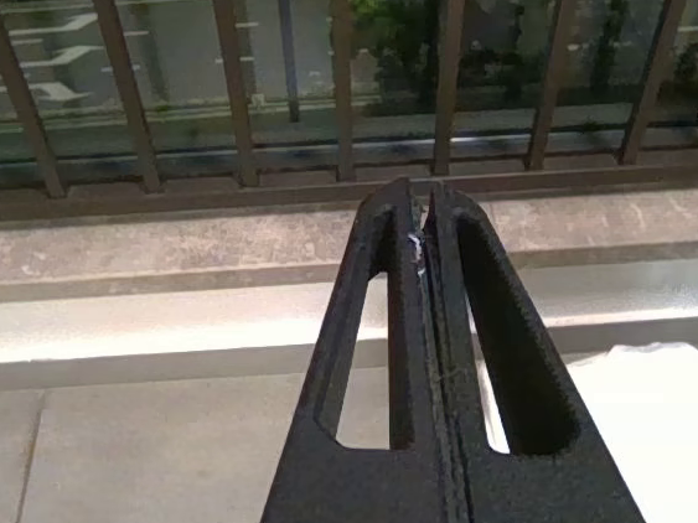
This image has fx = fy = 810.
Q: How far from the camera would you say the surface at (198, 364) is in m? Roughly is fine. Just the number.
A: 1.23
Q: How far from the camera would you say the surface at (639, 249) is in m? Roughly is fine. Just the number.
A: 1.07
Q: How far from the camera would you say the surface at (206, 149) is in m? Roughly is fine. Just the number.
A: 1.06
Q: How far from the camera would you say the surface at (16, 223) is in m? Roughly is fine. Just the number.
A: 1.07
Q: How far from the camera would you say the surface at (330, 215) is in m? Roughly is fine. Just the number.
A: 1.09
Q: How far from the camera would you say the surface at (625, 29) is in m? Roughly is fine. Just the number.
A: 0.96
